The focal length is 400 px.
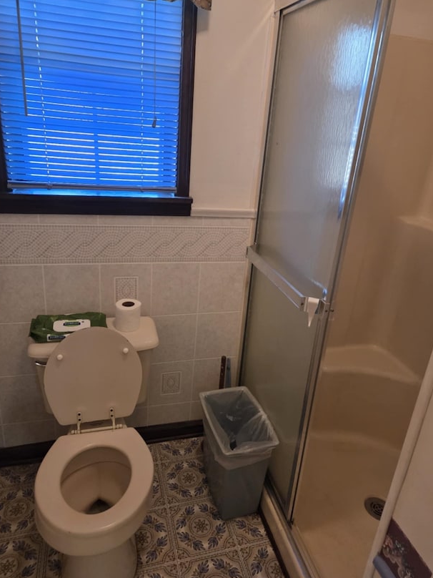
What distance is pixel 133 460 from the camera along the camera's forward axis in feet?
4.72

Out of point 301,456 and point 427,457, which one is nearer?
point 427,457

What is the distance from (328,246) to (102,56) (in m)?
1.10

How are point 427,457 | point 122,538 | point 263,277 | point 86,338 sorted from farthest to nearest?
1. point 263,277
2. point 86,338
3. point 122,538
4. point 427,457

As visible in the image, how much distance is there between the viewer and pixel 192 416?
2.12 meters

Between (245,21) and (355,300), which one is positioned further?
(355,300)

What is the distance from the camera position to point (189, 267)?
71.6 inches

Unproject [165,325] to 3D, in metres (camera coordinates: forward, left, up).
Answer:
(1.89, 0.24, -0.17)

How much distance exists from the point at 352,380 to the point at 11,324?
1.58 metres

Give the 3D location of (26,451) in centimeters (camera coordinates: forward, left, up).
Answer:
(188, 89, -75)

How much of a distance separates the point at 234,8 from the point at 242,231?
33.7 inches

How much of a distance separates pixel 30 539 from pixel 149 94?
179cm

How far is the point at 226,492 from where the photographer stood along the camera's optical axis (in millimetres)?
1621

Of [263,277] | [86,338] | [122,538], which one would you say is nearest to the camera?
[122,538]

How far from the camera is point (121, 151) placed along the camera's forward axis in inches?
64.8

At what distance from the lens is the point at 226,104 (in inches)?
64.2

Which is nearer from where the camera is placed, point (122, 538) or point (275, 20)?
point (122, 538)

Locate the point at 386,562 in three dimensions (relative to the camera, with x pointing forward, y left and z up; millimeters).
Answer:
(833, -353, -566)

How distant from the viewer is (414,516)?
766 millimetres

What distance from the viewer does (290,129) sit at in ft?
4.97

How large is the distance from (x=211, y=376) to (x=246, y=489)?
576mm

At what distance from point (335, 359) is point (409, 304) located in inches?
17.9

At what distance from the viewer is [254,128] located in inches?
66.5
